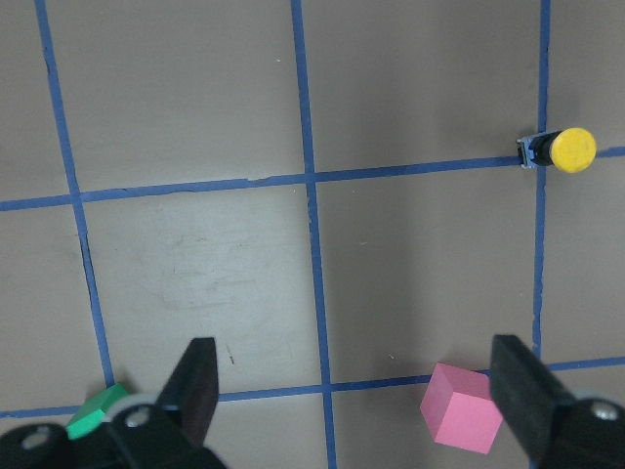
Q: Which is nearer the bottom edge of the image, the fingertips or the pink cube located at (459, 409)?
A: The pink cube located at (459, 409) is closer to the bottom edge than the fingertips.
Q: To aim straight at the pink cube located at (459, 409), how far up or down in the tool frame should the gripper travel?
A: Offset is 19.9 cm down.
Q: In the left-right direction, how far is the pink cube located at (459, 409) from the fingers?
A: 12.3 cm to the right, approximately.
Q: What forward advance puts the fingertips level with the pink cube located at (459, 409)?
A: 26.9 cm or so.
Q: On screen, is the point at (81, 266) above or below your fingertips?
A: In the picture, the point at (81, 266) is above the fingertips.
